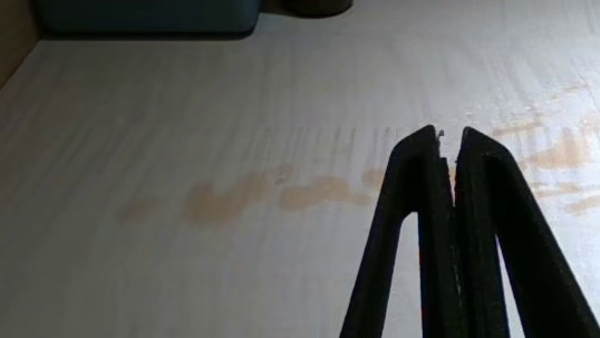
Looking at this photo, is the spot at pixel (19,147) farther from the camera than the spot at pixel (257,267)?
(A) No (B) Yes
(B) Yes

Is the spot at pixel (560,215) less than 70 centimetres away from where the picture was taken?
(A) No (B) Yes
(B) Yes

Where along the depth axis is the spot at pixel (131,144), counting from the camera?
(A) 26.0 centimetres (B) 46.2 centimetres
(B) 46.2 centimetres

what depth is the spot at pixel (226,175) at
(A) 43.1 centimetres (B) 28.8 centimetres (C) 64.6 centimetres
(A) 43.1 centimetres

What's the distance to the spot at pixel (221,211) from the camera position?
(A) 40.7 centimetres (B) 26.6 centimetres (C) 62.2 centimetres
(A) 40.7 centimetres

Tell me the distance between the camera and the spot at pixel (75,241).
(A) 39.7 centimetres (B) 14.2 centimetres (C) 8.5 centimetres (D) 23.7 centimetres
(A) 39.7 centimetres

